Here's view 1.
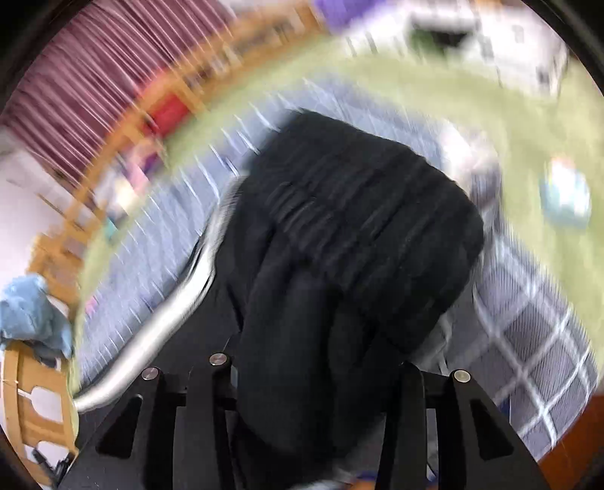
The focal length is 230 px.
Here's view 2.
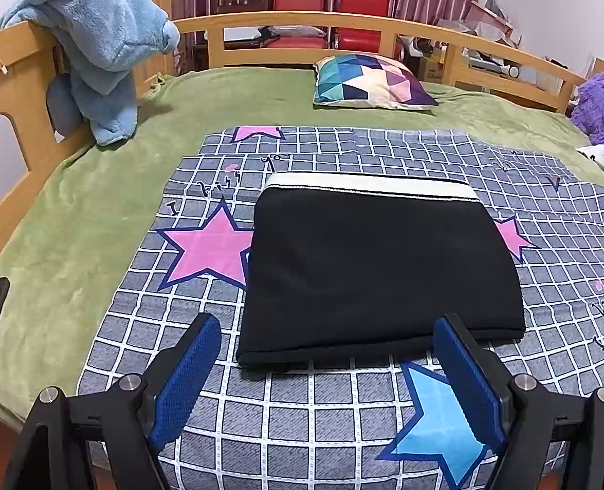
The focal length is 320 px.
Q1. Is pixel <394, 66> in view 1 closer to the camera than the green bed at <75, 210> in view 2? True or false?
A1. True

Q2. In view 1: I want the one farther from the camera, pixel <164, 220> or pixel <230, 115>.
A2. Pixel <230, 115>

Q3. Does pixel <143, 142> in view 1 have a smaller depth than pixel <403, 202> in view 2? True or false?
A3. False

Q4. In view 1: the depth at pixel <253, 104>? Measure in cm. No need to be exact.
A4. Around 53 cm

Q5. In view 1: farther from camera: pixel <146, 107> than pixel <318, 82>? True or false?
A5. True

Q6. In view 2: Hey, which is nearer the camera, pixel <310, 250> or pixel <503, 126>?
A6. Pixel <310, 250>

